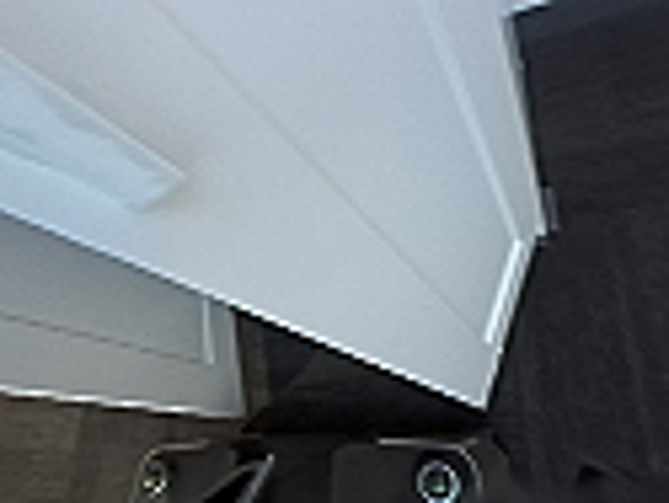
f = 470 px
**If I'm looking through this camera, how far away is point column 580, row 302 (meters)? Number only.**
0.911

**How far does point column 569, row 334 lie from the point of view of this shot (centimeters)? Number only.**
90.4

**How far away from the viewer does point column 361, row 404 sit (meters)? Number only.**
1.061

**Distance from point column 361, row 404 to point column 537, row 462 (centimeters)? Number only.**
38.2

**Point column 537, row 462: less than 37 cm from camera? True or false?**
false

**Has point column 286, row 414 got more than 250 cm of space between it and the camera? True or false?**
false

